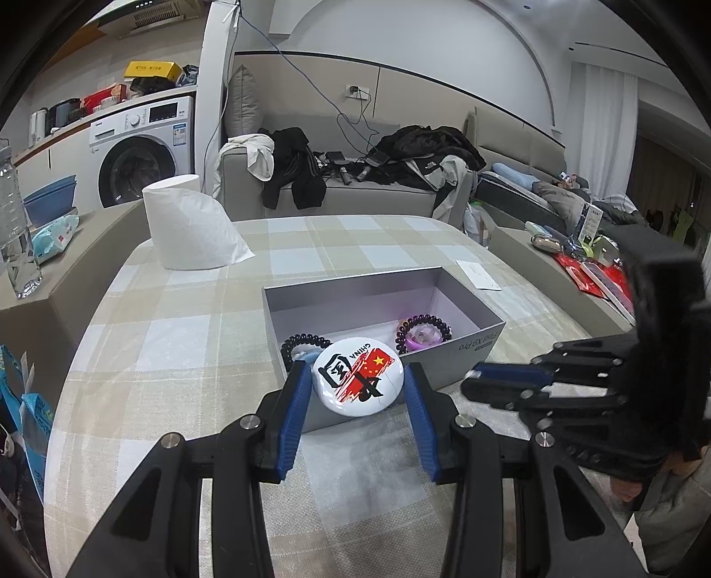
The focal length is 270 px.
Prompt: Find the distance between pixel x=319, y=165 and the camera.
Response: About 129.3 centimetres.

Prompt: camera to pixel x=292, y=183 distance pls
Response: Its depth is about 112.3 centimetres.

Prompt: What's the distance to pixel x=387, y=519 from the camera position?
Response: Approximately 13.2 centimetres.

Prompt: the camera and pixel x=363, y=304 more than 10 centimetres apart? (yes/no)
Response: Yes

